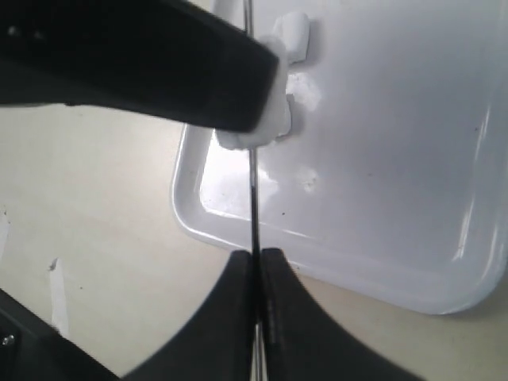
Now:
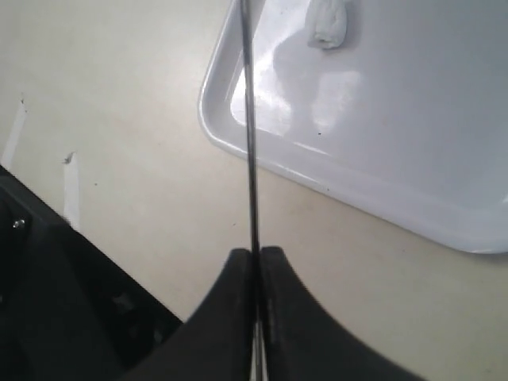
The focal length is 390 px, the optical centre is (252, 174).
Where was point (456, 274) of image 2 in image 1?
[430, 337]
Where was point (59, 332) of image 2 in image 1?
out of view
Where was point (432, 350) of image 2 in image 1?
out of view
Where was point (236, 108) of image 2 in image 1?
[206, 197]
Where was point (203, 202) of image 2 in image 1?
[186, 294]
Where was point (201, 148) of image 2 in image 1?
[177, 239]
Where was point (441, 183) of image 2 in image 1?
[399, 249]
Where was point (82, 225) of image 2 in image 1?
[70, 331]
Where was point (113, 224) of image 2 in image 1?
[101, 327]
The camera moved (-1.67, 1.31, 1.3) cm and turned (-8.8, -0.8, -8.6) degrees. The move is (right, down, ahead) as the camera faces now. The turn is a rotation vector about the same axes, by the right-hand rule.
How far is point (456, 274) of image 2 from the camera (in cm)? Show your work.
Match in image 1: (430, 337)
Lens distortion: small
With the camera's turn undone = (430, 337) rotated by (8.8, 0.8, 8.6) degrees = (406, 295)
Disparity in x = 406 − 456 = -50 px
Pixels from centre = 406 − 252 = 154 px
Depth = (focal length × move right − pixels from centre × move ahead) / disparity = (390 × (-1.67) − 154 × 1.3) / (-50) = (-651.3 − 200.2) / (-50) = -851.5 / (-50) = 17.0 cm
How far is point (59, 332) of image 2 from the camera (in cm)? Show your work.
Match in image 1: out of view, so can't triangulate
Estimated depth ≈ 33.9 cm
